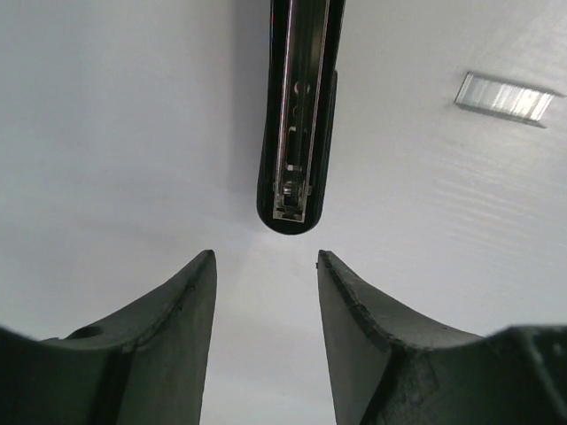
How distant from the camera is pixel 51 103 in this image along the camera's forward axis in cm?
17.5

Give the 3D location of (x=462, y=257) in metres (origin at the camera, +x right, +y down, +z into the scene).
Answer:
(0.089, 0.022, 0.193)

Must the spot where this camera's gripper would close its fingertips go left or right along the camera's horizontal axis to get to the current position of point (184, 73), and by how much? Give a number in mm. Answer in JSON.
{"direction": "left", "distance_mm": 35}

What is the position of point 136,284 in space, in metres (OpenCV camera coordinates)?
(-0.090, 0.044, 0.231)

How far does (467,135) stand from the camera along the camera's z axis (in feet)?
0.530

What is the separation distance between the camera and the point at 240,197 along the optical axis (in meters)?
0.190

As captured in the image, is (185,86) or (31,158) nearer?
(185,86)

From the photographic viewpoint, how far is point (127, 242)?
21.4 cm

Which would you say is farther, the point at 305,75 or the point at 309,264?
the point at 309,264

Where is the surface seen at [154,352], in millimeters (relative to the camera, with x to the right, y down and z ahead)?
(-23, 25, 67)

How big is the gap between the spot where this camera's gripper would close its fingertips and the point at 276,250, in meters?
0.056

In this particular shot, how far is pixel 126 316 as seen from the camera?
8.2 centimetres

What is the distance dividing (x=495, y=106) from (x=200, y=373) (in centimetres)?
14.8

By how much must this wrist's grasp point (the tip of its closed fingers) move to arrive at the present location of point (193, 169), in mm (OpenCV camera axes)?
(-37, -39, 36)

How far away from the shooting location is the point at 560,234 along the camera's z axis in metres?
0.181

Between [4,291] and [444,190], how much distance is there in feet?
0.915

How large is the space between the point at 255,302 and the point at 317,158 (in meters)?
0.114

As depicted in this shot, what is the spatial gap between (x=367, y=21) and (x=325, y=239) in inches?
3.99

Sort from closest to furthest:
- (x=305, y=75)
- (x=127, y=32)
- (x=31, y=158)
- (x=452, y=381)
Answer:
1. (x=452, y=381)
2. (x=305, y=75)
3. (x=127, y=32)
4. (x=31, y=158)

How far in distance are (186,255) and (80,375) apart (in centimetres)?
17.0

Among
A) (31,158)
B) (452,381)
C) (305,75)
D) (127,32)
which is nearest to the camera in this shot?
(452,381)

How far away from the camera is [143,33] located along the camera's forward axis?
15.4cm

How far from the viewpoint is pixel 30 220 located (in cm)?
21.4

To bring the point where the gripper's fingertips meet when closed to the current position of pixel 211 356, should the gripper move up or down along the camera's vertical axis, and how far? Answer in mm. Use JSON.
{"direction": "down", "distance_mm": 80}

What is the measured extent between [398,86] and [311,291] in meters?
0.118

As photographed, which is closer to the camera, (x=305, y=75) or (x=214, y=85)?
(x=305, y=75)

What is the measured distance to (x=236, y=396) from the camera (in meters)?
0.280
